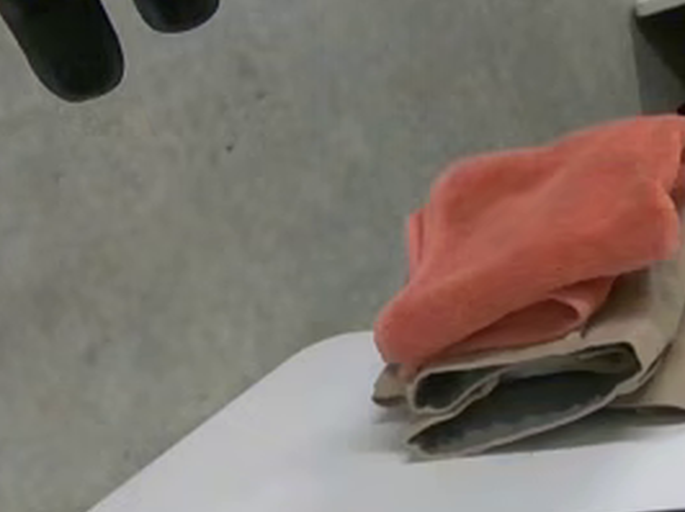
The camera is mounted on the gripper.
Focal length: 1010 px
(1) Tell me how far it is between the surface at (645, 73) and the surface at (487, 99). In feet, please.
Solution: 1.7 ft or so.
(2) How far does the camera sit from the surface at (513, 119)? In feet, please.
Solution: Looks like 4.6 ft.
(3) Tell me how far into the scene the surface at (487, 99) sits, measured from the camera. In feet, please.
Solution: Roughly 4.4 ft from the viewpoint.
